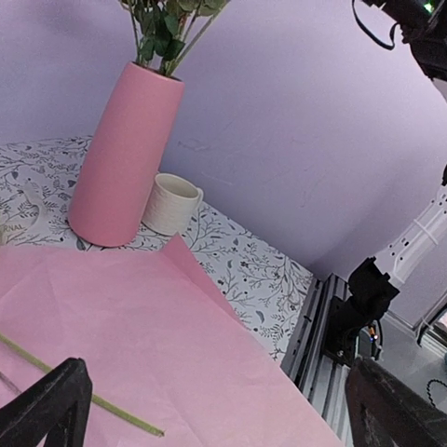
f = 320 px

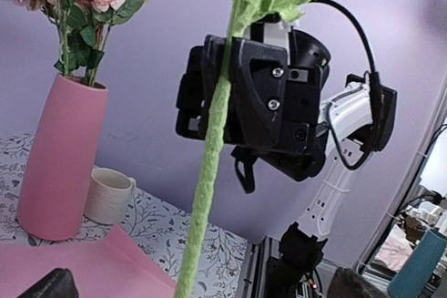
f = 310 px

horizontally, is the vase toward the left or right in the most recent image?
left

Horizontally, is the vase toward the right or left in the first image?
left

